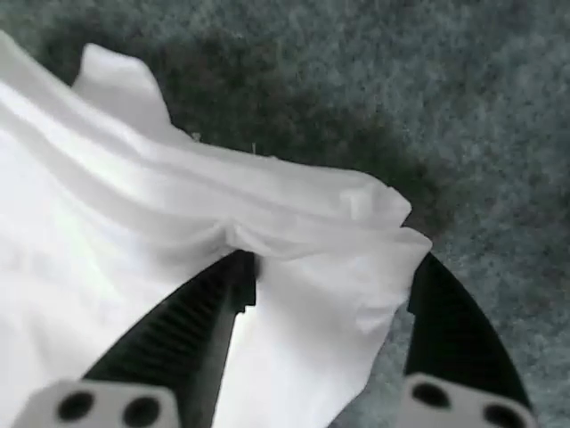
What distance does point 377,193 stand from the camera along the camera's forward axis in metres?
0.12

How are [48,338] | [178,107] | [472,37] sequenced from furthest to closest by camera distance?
[48,338]
[178,107]
[472,37]

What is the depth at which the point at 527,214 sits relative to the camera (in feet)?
0.40

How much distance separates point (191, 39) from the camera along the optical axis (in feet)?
0.40

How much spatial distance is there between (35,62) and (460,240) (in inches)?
5.82

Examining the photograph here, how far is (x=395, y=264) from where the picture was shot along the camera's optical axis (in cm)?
12.4

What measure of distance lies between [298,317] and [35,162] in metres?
0.11

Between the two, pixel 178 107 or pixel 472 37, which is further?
pixel 178 107

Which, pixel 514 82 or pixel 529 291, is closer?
pixel 514 82

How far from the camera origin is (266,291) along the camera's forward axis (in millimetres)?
142

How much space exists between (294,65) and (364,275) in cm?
6.8

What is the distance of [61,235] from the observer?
0.16m

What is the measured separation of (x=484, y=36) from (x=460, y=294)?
0.224ft

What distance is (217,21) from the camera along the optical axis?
0.12 metres

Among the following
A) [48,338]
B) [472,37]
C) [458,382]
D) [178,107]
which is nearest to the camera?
[458,382]

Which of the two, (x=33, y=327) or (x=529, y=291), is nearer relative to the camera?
(x=529, y=291)

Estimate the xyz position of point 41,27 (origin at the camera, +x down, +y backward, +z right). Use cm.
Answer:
(-5.7, -12.7, -7.5)

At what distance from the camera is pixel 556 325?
0.13 meters

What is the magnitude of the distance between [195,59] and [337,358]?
11.0 cm

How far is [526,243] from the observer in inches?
4.94

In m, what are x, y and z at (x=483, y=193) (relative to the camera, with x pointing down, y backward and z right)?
(-0.004, -0.122, 0.061)

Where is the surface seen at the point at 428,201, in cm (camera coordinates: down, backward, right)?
(-0.2, -12.5, 4.6)

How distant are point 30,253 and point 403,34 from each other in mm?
156
